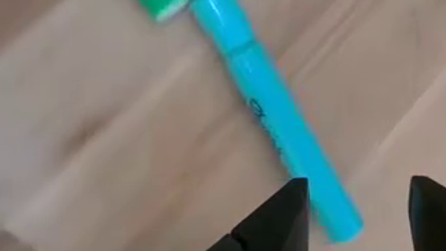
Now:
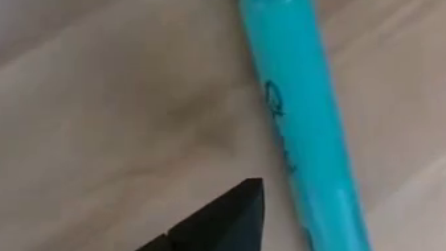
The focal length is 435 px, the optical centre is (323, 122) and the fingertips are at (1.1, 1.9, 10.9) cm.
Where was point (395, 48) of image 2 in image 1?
[330, 66]
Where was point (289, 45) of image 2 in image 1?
[255, 76]
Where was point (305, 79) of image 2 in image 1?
[270, 93]
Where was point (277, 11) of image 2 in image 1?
[245, 58]
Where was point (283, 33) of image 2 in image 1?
[250, 70]
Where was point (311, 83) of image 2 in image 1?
[274, 94]
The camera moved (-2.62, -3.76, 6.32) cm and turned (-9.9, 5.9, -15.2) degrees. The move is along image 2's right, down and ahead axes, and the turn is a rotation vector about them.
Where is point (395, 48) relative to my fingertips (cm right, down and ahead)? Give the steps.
Match in image 1: (330, 66)
Lens distortion: small
Corrected for the turn = (330, 66) rotated by (9.9, -5.9, 15.2) degrees = (310, -14)
Disparity in x = 310 − 395 = -85 px
Pixels from centre = 310 − 323 = -13 px
Depth = (focal length × move right − pixels from centre × move ahead) ÷ disparity = (435 × (-2.62) − (-13) × 6.32) ÷ (-85) = (-1139.7 − (-82.16)) ÷ (-85) = -1057.54 ÷ (-85) = 12.4 cm
Right of the camera = (x − centre x) × depth ÷ focal length = (395 − 323) × 12.4 ÷ 435 = 2.1 cm
Down from the camera = (y − centre y) × depth ÷ focal length = (48 − 122) × 12.4 ÷ 435 = -2.1 cm
Offset = (right, down, depth) − fingertips = (2.1, -2.1, 12.4) − (1.1, 1.9, 10.9) = (1.0, -4.0, 1.5) cm
Between the fingers? no
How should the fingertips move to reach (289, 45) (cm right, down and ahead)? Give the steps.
Match in image 1: (255, 76)
Lens distortion: small
Corrected for the turn = (255, 76) rotated by (9.9, -5.9, 15.2) degrees = (231, -27)
Disparity in y = -27 − 45 = -72 px
Pixels from centre = -27 − 122 = -149 px
Depth = (focal length × move down − pixels from centre × move ahead) ÷ disparity = (435 × (-3.76) − (-149) × 6.32) ÷ (-72) = (-1635.6 − (-941.68)) ÷ (-72) = -693.92 ÷ (-72) = 9.6 cm
Right of the camera = (x − centre x) × depth ÷ focal length = (289 − 323) × 9.6 ÷ 435 = -0.8 cm
Down from the camera = (y − centre y) × depth ÷ focal length = (45 − 122) × 9.6 ÷ 435 = -1.7 cm
Offset = (right, down, depth) − fingertips = (-0.8, -1.7, 9.6) − (1.1, 1.9, 10.9) = (-1.9, -3.6, -1.3) cm
Between the fingers? no
